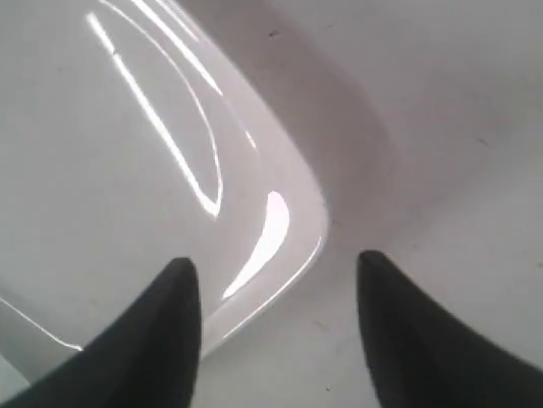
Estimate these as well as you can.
estimated depth of the point at (130, 180) (millimeters): 245
camera depth of the point at (421, 22) (millimeters): 182
the point at (348, 101) depth estimate (millimeters): 200
nearest pick (the point at (10, 121), the point at (133, 29)): point at (133, 29)
the point at (448, 204) camera distance (millimeters): 203
